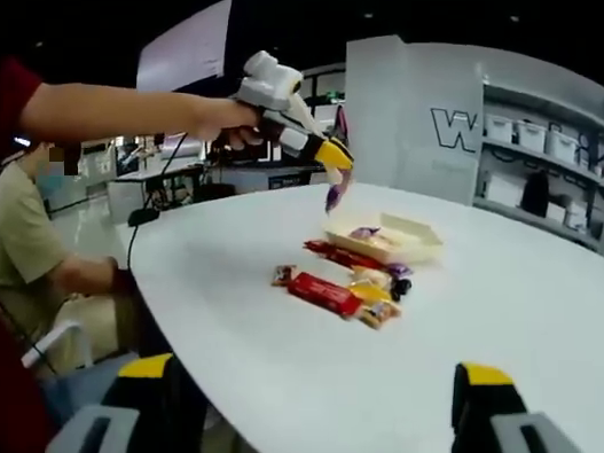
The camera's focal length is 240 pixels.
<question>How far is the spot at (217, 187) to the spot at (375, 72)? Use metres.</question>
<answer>2.22 metres</answer>
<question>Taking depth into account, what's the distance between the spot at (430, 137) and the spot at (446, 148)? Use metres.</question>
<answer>0.22 metres</answer>
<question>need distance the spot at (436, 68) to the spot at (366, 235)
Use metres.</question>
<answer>2.79 metres</answer>
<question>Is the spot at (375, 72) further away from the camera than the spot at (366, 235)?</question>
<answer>yep</answer>
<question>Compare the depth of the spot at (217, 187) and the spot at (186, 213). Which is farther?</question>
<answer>the spot at (217, 187)</answer>
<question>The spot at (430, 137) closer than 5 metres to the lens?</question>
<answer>yep</answer>
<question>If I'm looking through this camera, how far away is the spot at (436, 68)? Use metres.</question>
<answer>1.97 metres</answer>
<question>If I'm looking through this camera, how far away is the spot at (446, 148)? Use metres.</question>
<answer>2.18 metres</answer>
